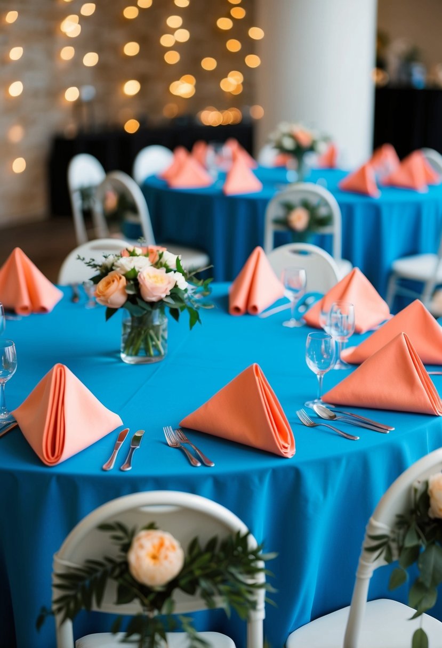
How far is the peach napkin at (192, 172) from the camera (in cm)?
490.6
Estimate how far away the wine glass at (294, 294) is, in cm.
245.1
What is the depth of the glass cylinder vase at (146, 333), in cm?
214.8
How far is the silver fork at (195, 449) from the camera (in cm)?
169.6
